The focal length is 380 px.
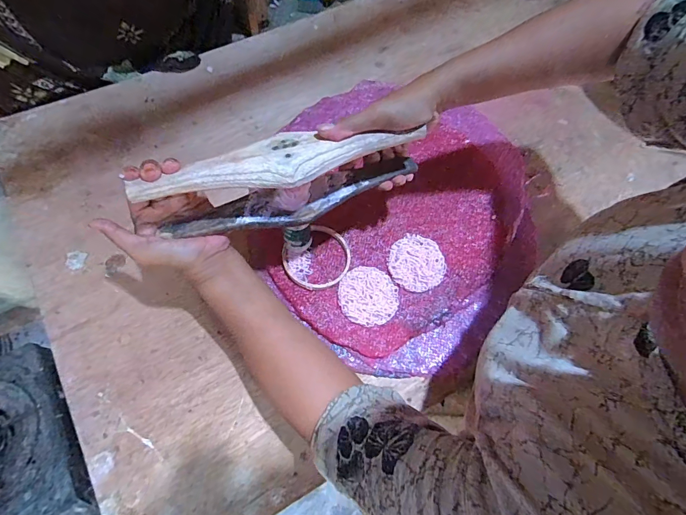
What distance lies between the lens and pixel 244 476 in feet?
1.356

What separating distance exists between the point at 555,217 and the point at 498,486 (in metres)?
0.456

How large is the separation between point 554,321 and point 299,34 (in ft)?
2.016

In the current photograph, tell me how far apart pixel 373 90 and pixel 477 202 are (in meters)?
0.250

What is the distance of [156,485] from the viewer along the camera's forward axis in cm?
40.2

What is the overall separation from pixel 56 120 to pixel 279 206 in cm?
42.1

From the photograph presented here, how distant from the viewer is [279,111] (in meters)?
0.599

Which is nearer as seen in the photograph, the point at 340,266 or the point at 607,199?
the point at 340,266

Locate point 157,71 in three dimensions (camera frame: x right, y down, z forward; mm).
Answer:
(-302, -302, 615)

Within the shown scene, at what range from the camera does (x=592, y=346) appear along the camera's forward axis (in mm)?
264

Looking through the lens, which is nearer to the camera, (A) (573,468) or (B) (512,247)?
(A) (573,468)

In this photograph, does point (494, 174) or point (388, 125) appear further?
point (494, 174)

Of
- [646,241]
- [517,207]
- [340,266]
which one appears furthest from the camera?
[517,207]

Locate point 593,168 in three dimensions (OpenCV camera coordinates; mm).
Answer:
(395, -140, 596)

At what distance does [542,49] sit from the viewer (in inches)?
14.35

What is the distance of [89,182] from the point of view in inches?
20.53

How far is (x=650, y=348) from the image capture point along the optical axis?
218 mm

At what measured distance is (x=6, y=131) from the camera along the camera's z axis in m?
0.553

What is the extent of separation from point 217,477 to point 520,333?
34.8 cm

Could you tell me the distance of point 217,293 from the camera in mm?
386

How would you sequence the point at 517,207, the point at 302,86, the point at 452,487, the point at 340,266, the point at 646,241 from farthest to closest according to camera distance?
the point at 302,86 > the point at 517,207 > the point at 340,266 > the point at 646,241 > the point at 452,487

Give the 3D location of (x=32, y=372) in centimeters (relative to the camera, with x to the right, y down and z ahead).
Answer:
(-65.1, 24.1, 79.1)

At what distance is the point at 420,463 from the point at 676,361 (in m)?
0.156
